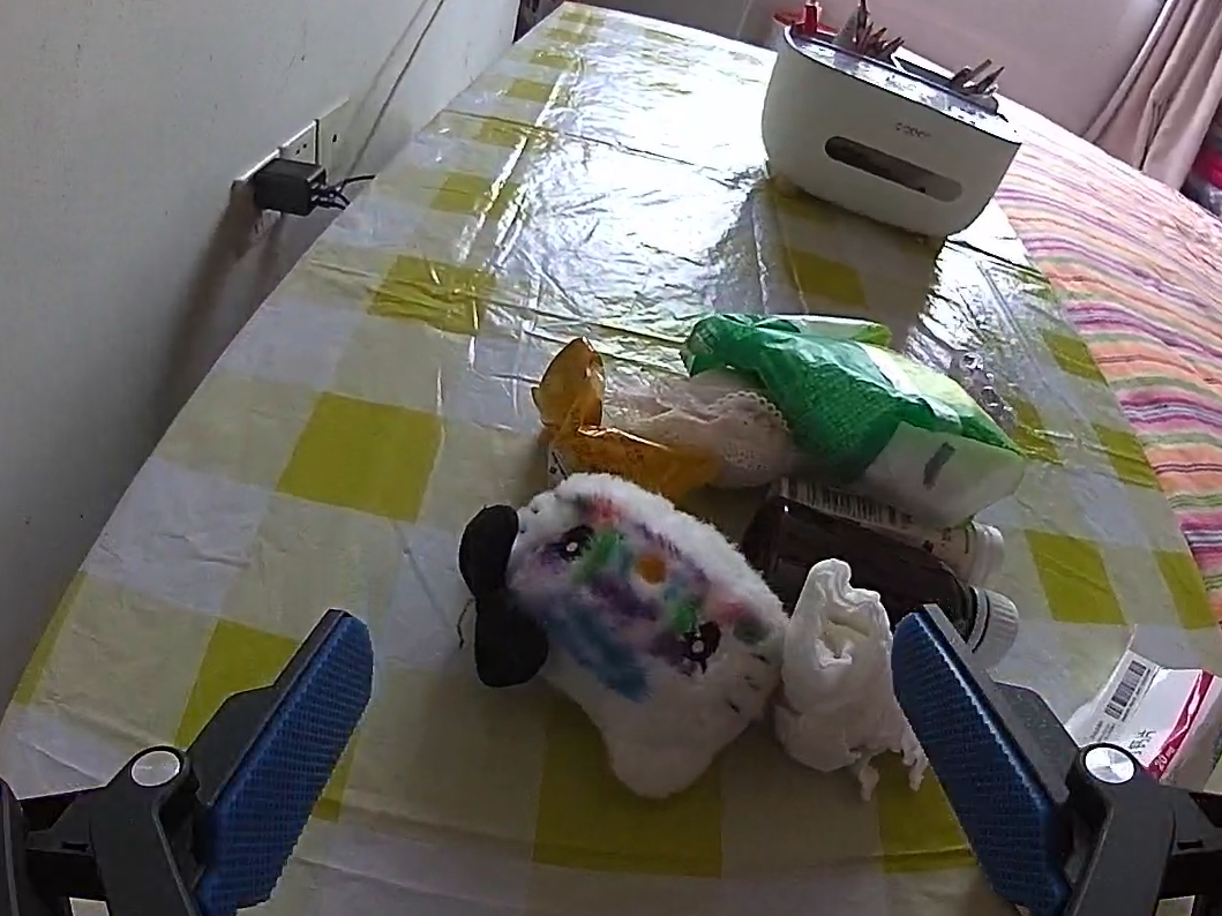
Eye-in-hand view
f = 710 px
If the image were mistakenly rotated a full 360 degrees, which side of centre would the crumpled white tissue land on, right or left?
right
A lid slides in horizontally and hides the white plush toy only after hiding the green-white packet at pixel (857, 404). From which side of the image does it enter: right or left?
right
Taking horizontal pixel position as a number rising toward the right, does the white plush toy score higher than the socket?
yes
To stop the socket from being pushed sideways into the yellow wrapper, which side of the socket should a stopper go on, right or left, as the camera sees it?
right
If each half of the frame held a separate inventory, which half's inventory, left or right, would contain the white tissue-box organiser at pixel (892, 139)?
right
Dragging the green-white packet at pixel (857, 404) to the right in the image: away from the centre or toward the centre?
away from the centre
